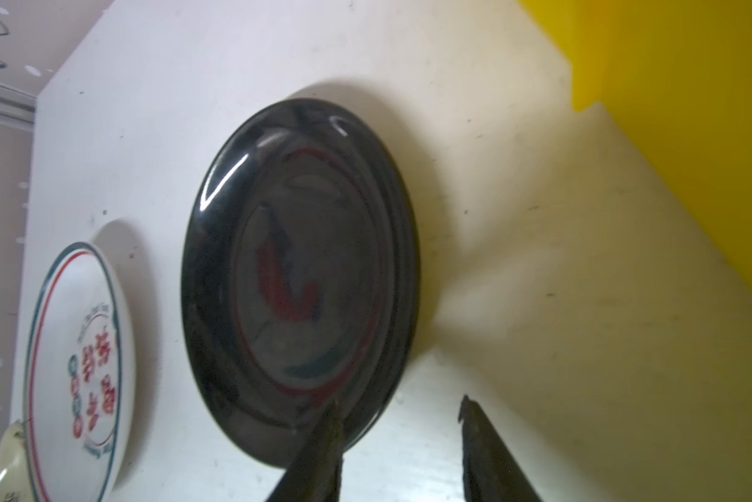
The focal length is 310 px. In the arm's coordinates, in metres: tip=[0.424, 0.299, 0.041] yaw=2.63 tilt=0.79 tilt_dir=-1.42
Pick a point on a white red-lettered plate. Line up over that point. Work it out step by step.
White red-lettered plate: at (80, 381)
Going straight down, the gripper lands at: (433, 393)
Offset right in the image ≈ -0.332 m
Offset up in the image ≈ -0.040 m, after correcting for the viewing angle (in raw pixels, the point is above the landing spot)
Image right, in the arm's axes = (cos(yaw), sin(yaw)) = (cos(2.63), sin(2.63)) = (-0.872, 0.490)
Image up, in the arm's axes = (-sin(yaw), cos(yaw)) = (-0.490, -0.872)
Move = offset right * image right + offset up * image up = -0.332 * (-0.872, 0.490) + (-0.040) * (-0.490, -0.872) = (0.309, -0.128) m
Target = tip + move = (0.424, 0.299) + (0.309, -0.128) = (0.733, 0.171) m
Length of the move = sqrt(0.309^2 + (-0.128)^2) = 0.334 m
Already lined up (within 0.02 m)? 0.334 >= 0.02, so no
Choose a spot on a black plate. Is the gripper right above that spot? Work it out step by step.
Black plate: at (301, 257)
Going straight down, the gripper lands at: (433, 393)
Offset right in the image ≈ -0.056 m
Offset up in the image ≈ 0.049 m
Image right, in the arm's axes = (cos(yaw), sin(yaw)) = (cos(2.63), sin(2.63)) = (-0.872, 0.490)
Image up, in the arm's axes = (-sin(yaw), cos(yaw)) = (-0.490, -0.872)
Move = offset right * image right + offset up * image up = -0.056 * (-0.872, 0.490) + 0.049 * (-0.490, -0.872) = (0.025, -0.070) m
Target = tip + move = (0.424, 0.299) + (0.025, -0.070) = (0.449, 0.229) m
Length of the move = sqrt(0.025^2 + (-0.070)^2) = 0.074 m
Lined up (within 0.02 m)? 0.074 >= 0.02, so no
